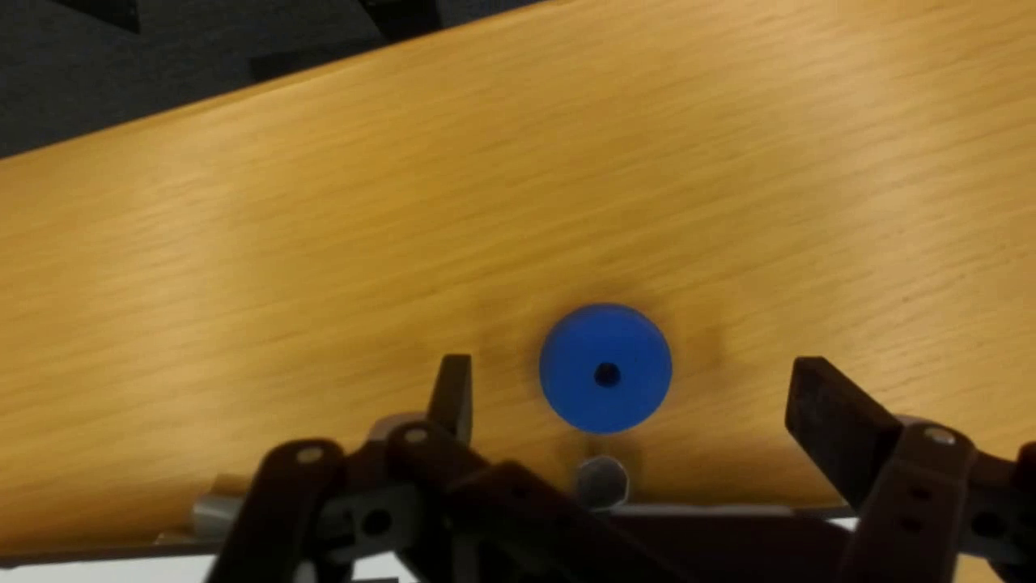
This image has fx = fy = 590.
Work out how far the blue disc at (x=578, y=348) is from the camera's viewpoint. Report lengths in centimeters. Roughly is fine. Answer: 17
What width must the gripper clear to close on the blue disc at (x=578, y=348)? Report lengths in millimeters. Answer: 38
